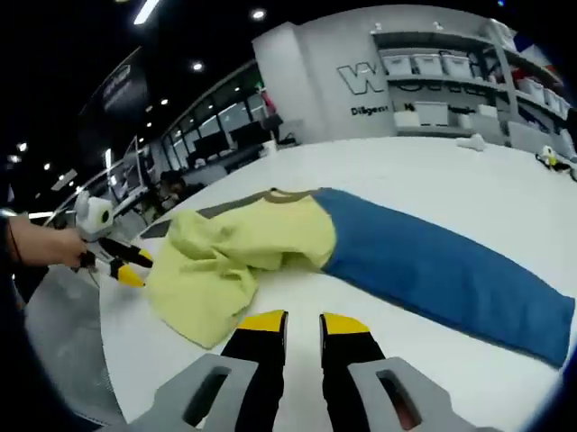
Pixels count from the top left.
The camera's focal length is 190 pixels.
- depth order the blue stretch at column 442, row 270 vs the garment at column 225, row 252 - farther: The garment
- point column 435, row 188 depth value: 273 mm
- depth of point column 325, row 227: 242 mm
- distance from camera to point column 447, row 314: 104 mm
- more distant: point column 395, row 117 or point column 304, row 133: Point column 304, row 133
- point column 178, row 119 depth estimate: 4390 mm
- point column 434, row 139 range from camera: 658 mm
